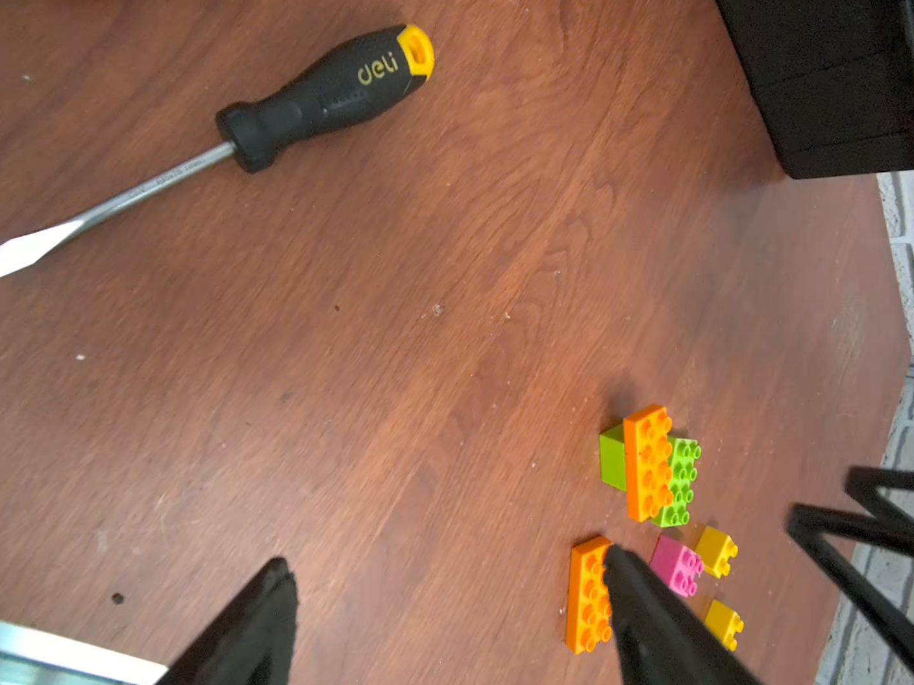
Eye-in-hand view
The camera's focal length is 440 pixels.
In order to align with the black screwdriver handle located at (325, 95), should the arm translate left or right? The answer is left.
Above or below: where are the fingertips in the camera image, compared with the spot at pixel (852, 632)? The fingertips appear above the spot at pixel (852, 632) in the camera image.
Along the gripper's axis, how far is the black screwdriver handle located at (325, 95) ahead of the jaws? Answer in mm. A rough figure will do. Close to 114 mm.
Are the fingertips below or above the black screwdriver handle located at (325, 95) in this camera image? In the camera image, the fingertips are below the black screwdriver handle located at (325, 95).
